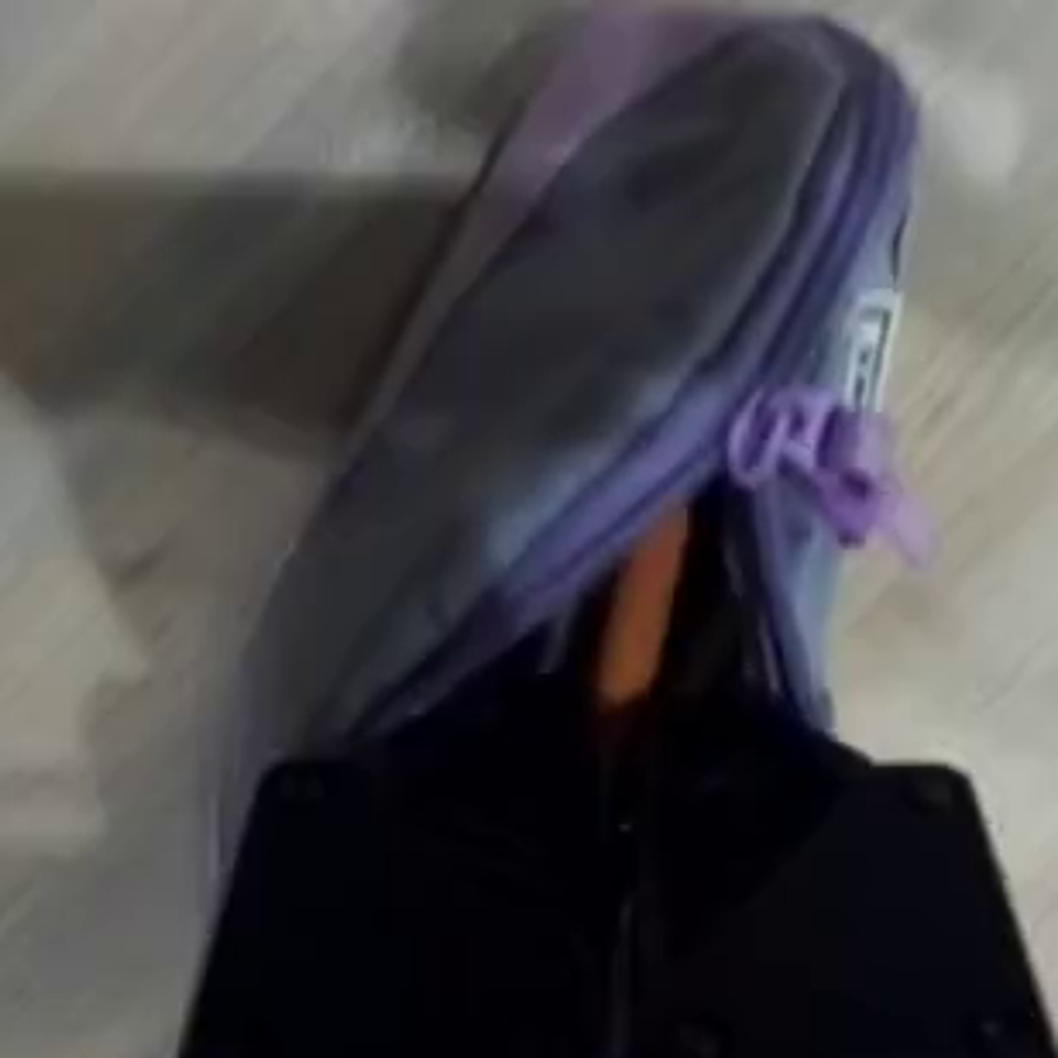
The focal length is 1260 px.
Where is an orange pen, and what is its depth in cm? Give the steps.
Position in the image: (637, 637)
Endpoints: (613, 719), (664, 513)
Apparent size = sqrt((664 - 613)^2 + (719 - 513)^2) = 212 px
Physical size ≈ 3.0 cm
Depth = focal length * physical size / apparent size = 1260 * 3.0 / 212 = 17.8 cm
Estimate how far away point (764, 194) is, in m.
0.18
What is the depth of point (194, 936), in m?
0.28
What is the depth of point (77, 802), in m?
0.26
